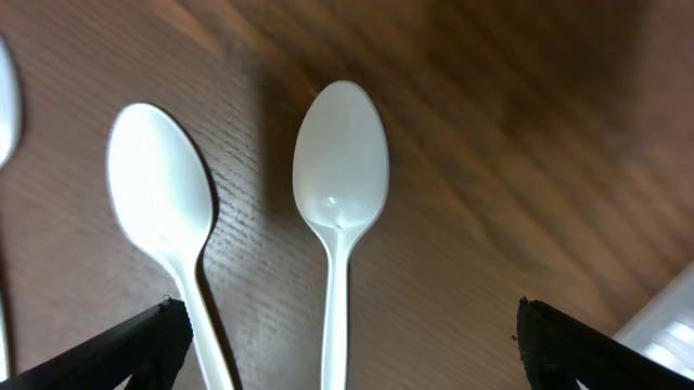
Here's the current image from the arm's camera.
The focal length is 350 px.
> To push the white plastic utensil at (11,99) away from the gripper, which side of it should your hand go on, right or left, as seen from the camera?
a) left b) right
b)
> If the image's left-right axis were kept as is, which side of the white spoon at (341,153) would the white plastic utensil at (11,99) be on: right or left?
a) right b) left
b)
